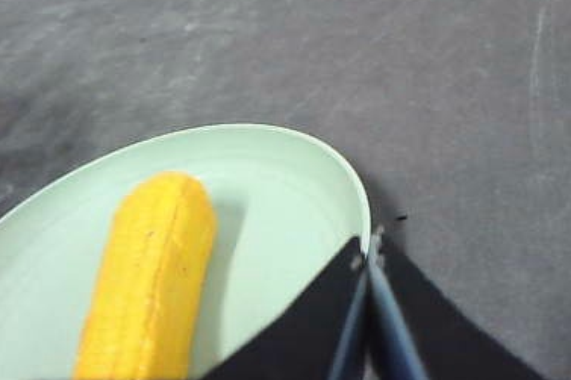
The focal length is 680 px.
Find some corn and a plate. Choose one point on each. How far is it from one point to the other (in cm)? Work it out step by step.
Corn: at (153, 279), depth ≈ 25.9 cm
Plate: at (299, 199), depth ≈ 32.9 cm
Difference across the image ≈ 5.2 cm
Depth difference = 32.9 - 25.9 = 7.0 cm
Distance = √(difference across the image² + depth difference²) = √(5.2² + 7.0²) = 8.7 cm
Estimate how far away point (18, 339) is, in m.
0.298
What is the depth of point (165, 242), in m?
0.275
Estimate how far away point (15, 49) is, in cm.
59.4
